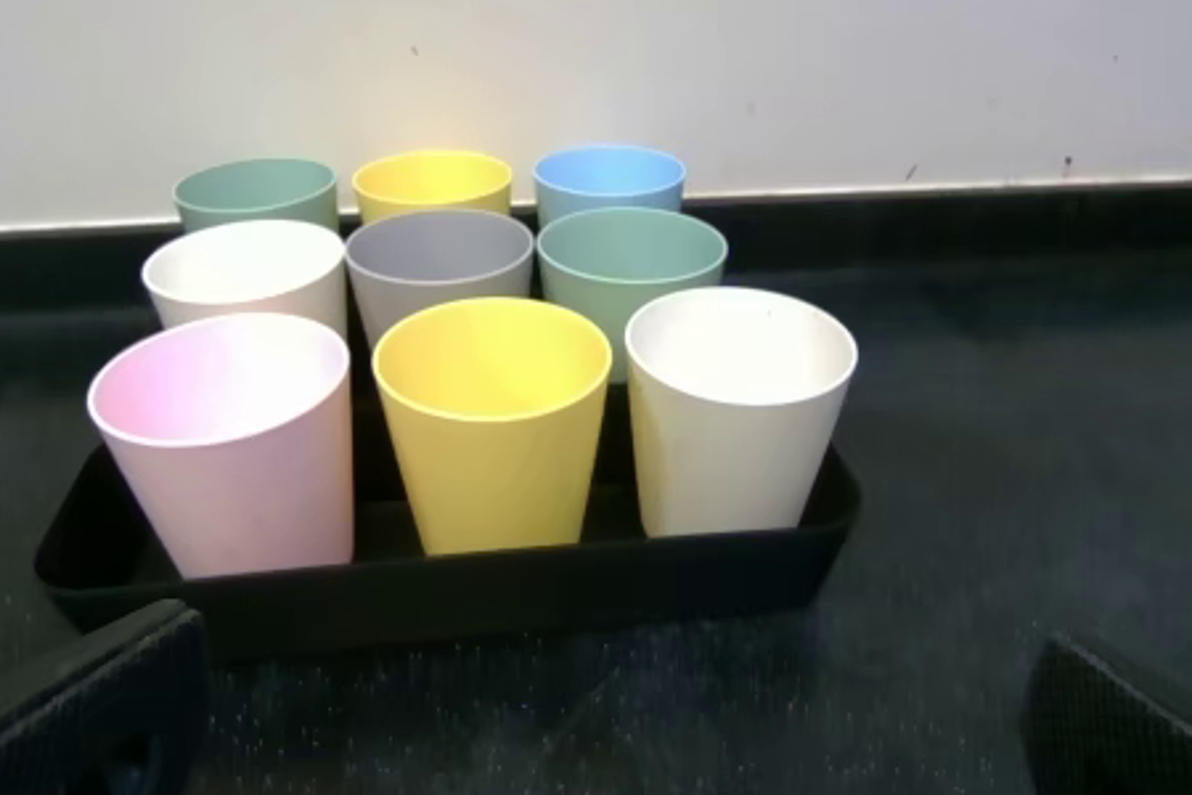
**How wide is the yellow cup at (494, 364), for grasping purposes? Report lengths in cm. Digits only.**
6.3

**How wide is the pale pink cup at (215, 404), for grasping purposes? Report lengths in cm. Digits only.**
6.7

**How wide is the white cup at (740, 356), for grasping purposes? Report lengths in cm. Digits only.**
6.3

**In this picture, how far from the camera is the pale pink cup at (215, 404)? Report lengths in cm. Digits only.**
29.0

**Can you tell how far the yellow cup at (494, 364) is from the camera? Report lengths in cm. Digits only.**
30.5

